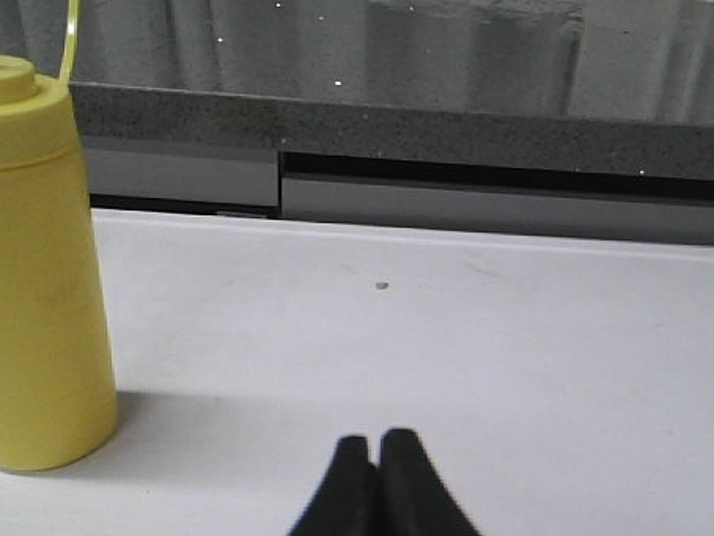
### What's the depth of pixel (408,285) in this frame (centimeters)? Roughly is fine. Answer in JSON.
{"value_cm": 51}

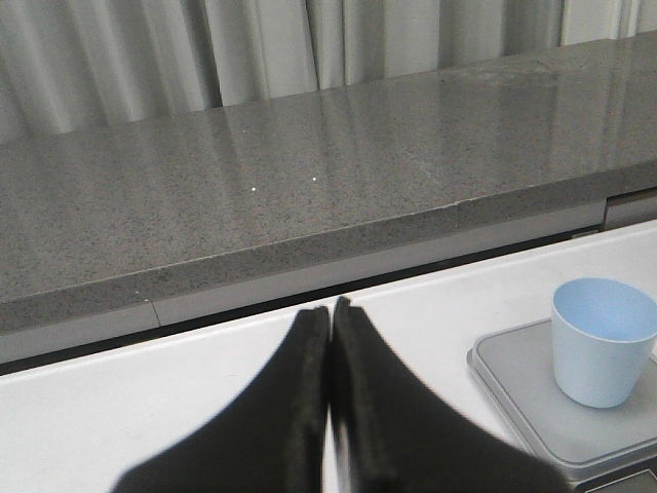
### What's the depth of pixel (550,104) in this frame (centimeters)? Roughly is fine. Answer in JSON.
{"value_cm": 87}

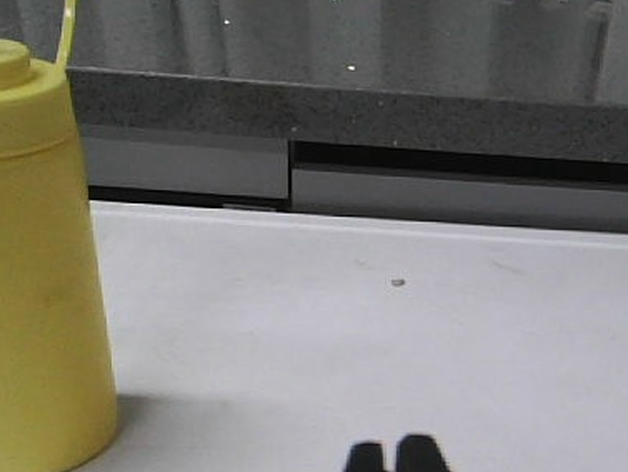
### What's the depth of pixel (470,115) in this frame (centimeters)? Roughly is fine. Answer in JSON.
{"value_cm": 54}

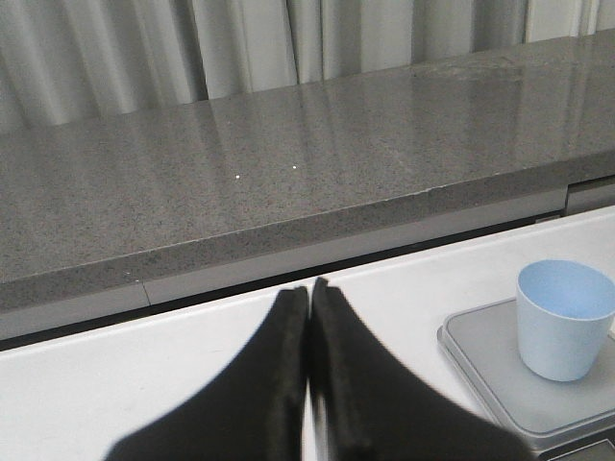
### What's the depth of pixel (25,121) in this frame (centimeters)? Roughly is fine. Answer in JSON.
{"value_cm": 108}

